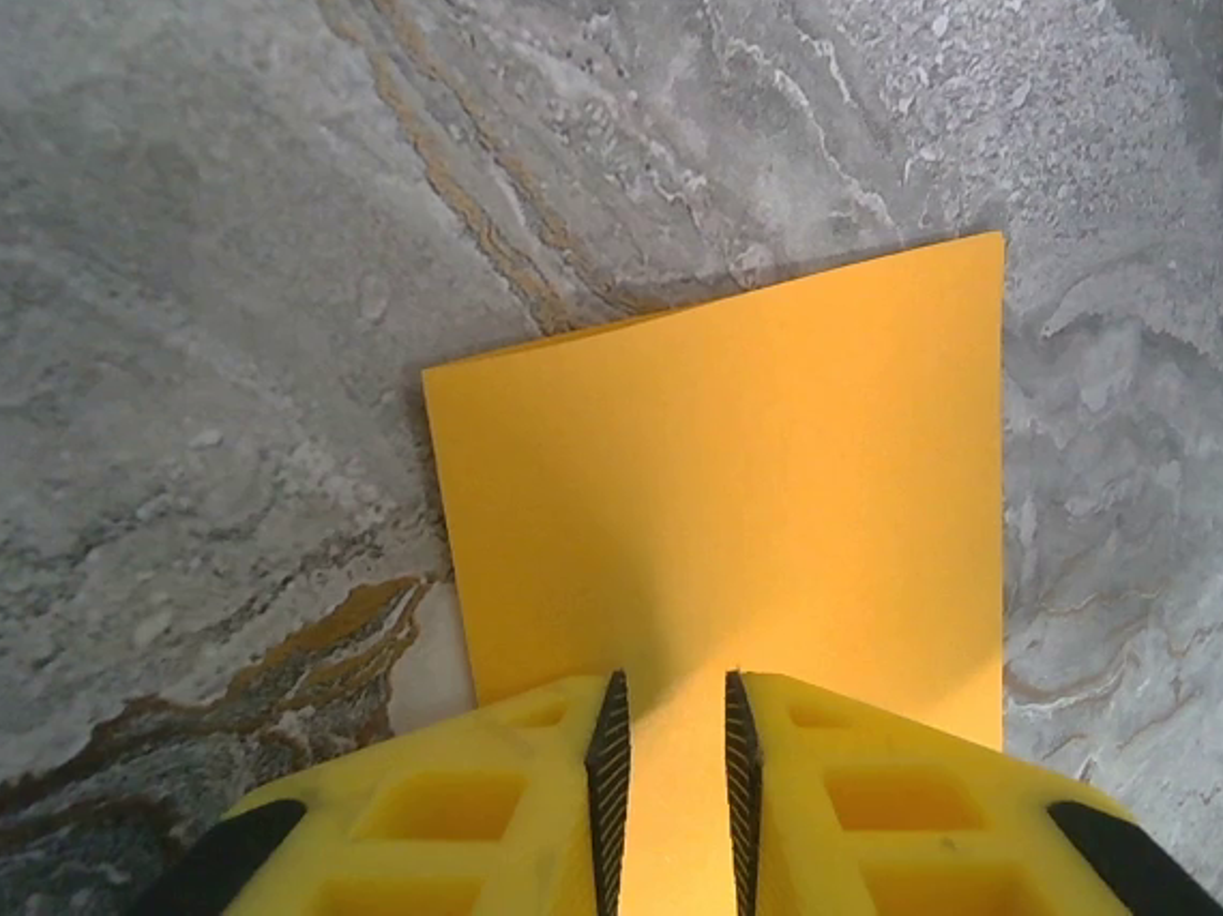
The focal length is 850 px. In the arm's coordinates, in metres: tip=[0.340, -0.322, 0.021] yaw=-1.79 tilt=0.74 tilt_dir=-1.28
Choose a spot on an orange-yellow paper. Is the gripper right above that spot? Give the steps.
Orange-yellow paper: at (749, 481)
Where the gripper would land: (643, 700)
Gap right in the image ≈ 0.016 m
Gap up in the image ≈ 0.024 m
Image right, in the arm's axes = (cos(yaw), sin(yaw)) = (cos(-1.79), sin(-1.79)) = (-0.217, -0.976)
Image up, in the arm's axes = (-sin(yaw), cos(yaw)) = (0.976, -0.217)
Move = gap right × image right + gap up × image up = 0.016 × (-0.217, -0.976) + 0.024 × (0.976, -0.217) = (0.020, -0.021) m
Goal = tip + move = (0.340, -0.322) + (0.020, -0.021) = (0.360, -0.343) m
Distance to move = √(0.020² + (-0.021)²) = 0.029 m
Lined up (within 0.02 m)? 0.029 ≥ 0.02, so no
